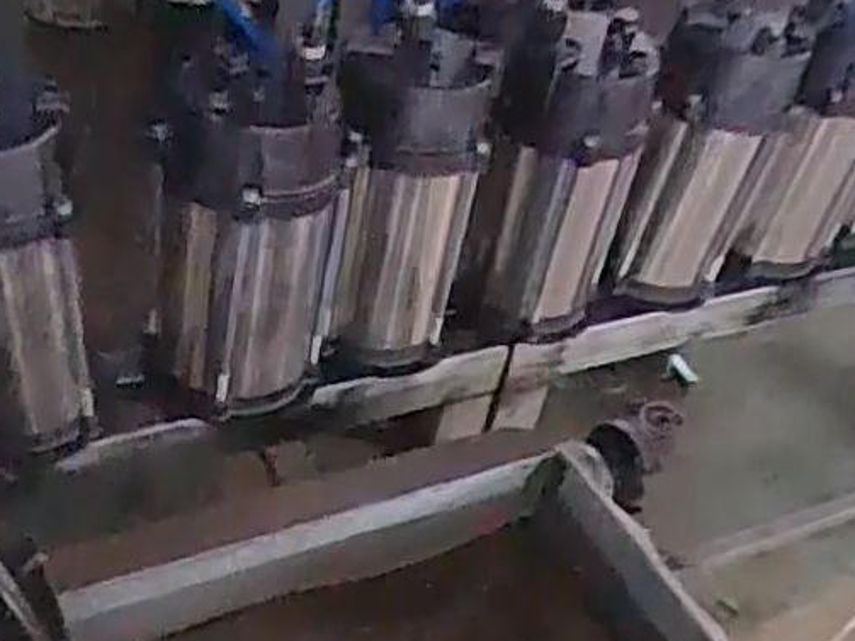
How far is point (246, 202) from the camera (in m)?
0.740
